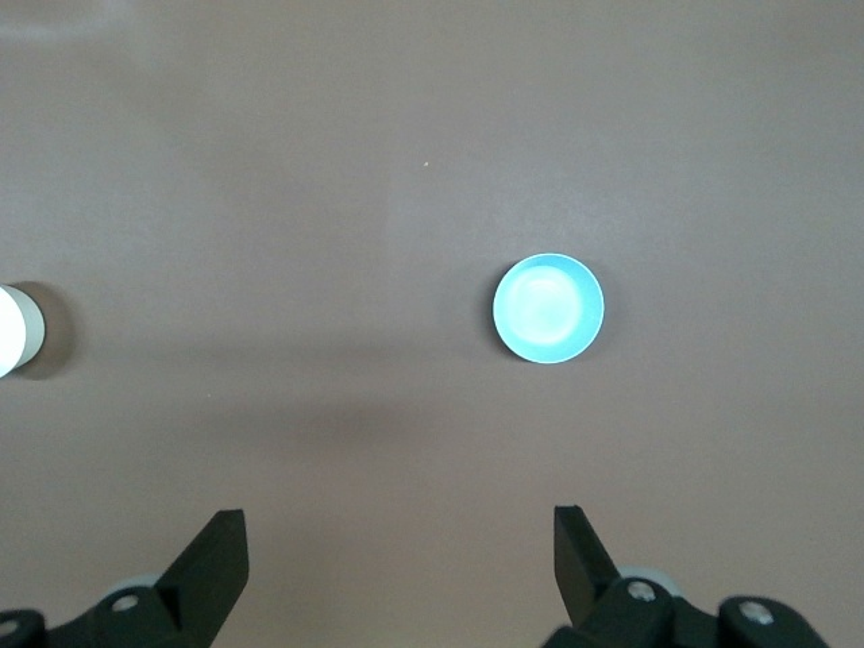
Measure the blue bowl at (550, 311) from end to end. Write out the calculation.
Actual size: about 12.5 cm
Edges: (492, 309), (604, 309)
Size in the image = 604 - 492 = 112 px
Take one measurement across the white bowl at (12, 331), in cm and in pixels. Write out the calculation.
Actual size: about 8.4 cm
Edges: (23, 292), (23, 365)
Size in the image = 365 - 292 = 73 px
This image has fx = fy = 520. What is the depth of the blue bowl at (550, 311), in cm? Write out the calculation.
Depth = focal length * actual size / size in the image = 520 * 12.5 / 112 = 58.0 cm
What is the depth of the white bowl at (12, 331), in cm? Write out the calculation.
Depth = focal length * actual size / size in the image = 520 * 8.4 / 73 = 59.8 cm
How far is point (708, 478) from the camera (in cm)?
62.6
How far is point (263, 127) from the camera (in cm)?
60.2
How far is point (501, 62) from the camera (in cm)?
58.5
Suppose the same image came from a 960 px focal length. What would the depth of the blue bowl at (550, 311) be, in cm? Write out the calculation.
Depth = focal length * actual size / size in the image = 960 * 12.5 / 112 = 107.1 cm
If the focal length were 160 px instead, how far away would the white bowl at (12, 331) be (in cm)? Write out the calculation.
Depth = focal length * actual size / size in the image = 160 * 8.4 / 73 = 18.4 cm
